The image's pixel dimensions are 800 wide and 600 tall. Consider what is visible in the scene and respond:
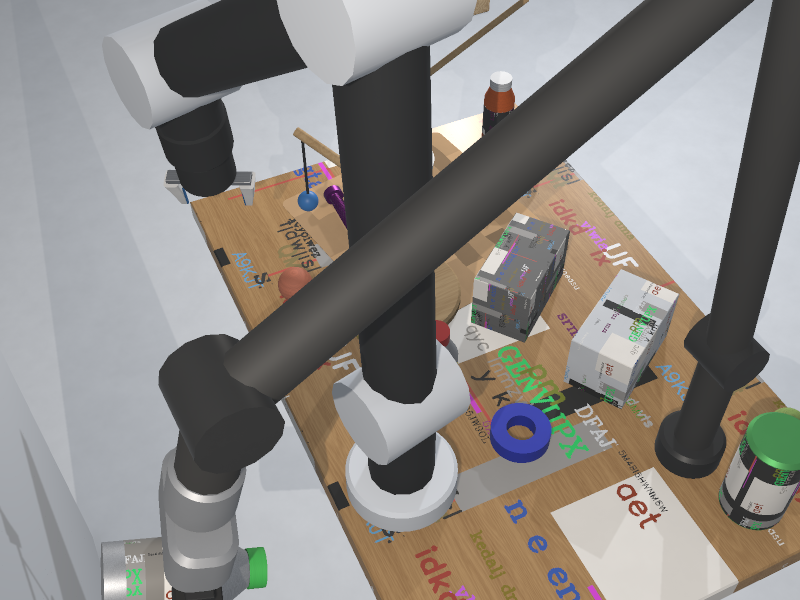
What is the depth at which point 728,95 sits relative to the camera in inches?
104.52

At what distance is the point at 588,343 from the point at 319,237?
401 mm

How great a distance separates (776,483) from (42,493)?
90.0cm

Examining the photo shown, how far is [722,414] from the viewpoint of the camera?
0.985m

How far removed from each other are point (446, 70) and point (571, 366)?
70.22 inches

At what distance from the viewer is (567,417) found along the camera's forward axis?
109.8 cm

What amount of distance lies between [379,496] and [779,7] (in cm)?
59.4

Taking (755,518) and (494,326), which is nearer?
(755,518)

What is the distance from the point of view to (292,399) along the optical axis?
43.95 inches

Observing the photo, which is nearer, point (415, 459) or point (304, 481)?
point (415, 459)

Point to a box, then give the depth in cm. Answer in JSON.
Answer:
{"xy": [519, 277], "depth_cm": 113.2}

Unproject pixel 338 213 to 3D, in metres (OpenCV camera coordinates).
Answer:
(-0.081, -0.114, 1.300)

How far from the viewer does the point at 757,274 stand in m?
0.813

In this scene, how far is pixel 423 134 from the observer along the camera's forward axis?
0.686m

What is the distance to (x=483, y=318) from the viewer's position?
3.848 ft

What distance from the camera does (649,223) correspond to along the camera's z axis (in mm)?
2327

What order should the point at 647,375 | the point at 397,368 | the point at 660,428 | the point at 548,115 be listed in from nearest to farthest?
1. the point at 548,115
2. the point at 397,368
3. the point at 660,428
4. the point at 647,375

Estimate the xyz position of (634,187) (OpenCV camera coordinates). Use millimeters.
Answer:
(575, -276, 2412)
